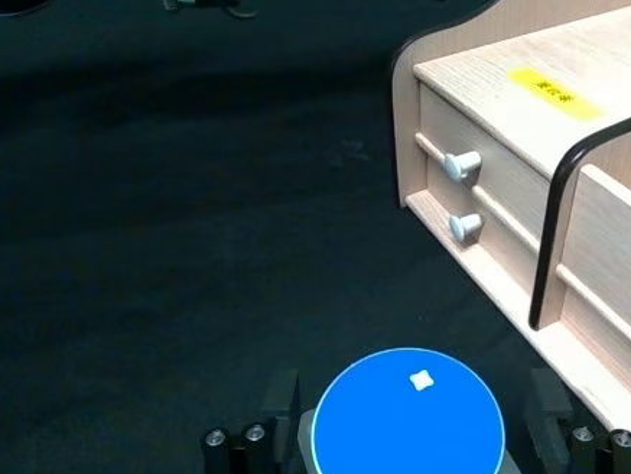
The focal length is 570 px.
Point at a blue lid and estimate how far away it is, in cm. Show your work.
Location: (409, 424)
Endpoints: (313, 431), (503, 422)
Size in the image = √((503 − 313)² + (431 − 422)²) = 190 px
Physical size ≈ 5.3 cm
Depth = focal length × physical size ÷ size in the image = 570 × 5.3 ÷ 190 = 15.9 cm
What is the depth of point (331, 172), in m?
0.348
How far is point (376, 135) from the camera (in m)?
0.378
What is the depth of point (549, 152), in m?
0.210
